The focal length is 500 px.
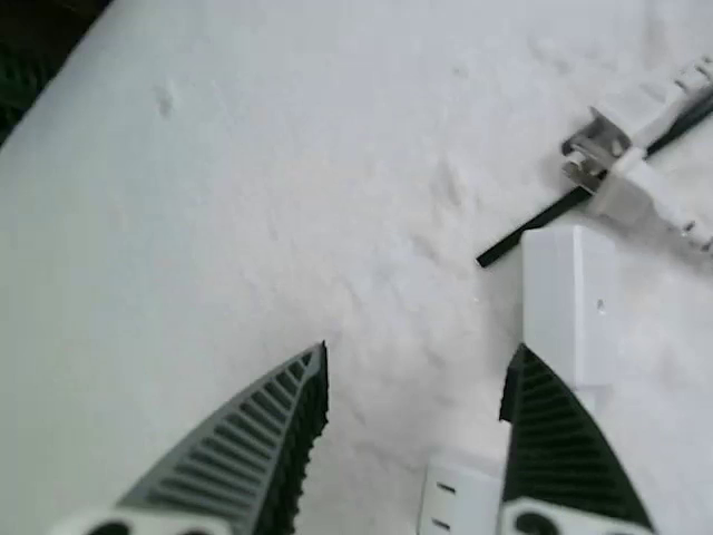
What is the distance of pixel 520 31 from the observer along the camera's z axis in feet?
0.700

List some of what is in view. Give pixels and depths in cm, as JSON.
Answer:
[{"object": "smooth white rectangular plastic block", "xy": [569, 302], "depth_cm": 18.0}]

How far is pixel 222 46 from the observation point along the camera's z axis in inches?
12.47

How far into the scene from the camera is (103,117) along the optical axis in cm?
37.8

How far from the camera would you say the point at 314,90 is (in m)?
0.271

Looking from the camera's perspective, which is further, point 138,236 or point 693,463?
point 138,236

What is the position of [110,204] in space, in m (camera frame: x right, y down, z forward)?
(-0.176, -0.045, 0.359)

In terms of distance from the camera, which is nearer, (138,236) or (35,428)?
(138,236)

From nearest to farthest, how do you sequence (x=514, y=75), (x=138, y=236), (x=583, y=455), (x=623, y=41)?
(x=583, y=455) → (x=623, y=41) → (x=514, y=75) → (x=138, y=236)

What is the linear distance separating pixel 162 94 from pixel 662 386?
33.3 cm

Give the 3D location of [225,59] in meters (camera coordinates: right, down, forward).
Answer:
(-0.083, -0.130, 0.313)

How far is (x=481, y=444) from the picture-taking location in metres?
0.201

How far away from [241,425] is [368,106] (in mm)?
190

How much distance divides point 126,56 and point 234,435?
1.208 ft

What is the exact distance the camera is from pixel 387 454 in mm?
221

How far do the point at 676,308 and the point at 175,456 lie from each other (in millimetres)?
166

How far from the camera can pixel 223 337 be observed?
283 mm

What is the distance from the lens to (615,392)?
18.0cm
